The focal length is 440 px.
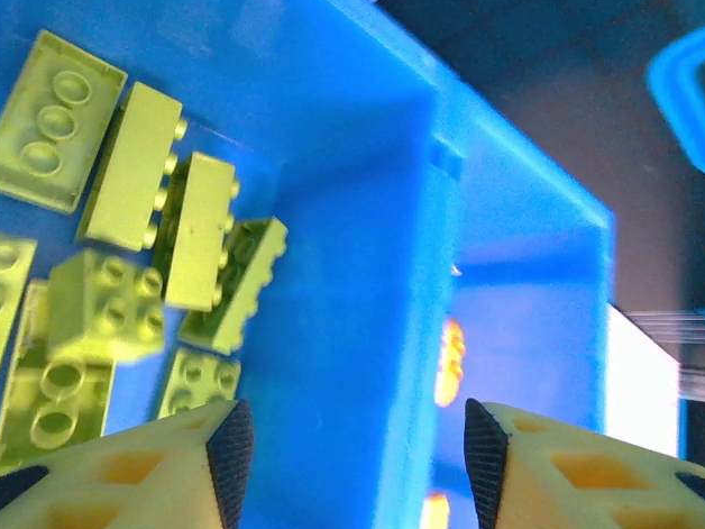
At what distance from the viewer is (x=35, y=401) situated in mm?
148

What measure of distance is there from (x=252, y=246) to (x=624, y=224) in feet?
1.085

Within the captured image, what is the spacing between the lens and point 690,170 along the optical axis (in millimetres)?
296

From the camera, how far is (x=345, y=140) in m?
0.195

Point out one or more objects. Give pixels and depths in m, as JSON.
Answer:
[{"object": "divider", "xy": [437, 253], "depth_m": 0.155}, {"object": "green legos", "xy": [127, 180], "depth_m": 0.161}]

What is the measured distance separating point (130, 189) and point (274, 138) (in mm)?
73

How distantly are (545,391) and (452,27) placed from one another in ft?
0.698

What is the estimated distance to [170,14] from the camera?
0.147m

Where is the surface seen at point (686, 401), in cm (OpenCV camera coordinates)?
(54.2, 22.2, 70.2)

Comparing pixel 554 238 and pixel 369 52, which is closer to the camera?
pixel 369 52

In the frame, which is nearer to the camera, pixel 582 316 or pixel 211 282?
pixel 211 282

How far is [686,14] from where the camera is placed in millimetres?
204

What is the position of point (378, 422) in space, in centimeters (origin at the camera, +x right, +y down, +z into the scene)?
(0.8, 4.9, 13.5)

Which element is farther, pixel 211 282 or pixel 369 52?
pixel 211 282

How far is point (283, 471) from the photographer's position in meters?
0.164

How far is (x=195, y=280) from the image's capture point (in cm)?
17.7

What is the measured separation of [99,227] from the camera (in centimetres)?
15.4

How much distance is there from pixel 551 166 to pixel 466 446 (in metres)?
0.171
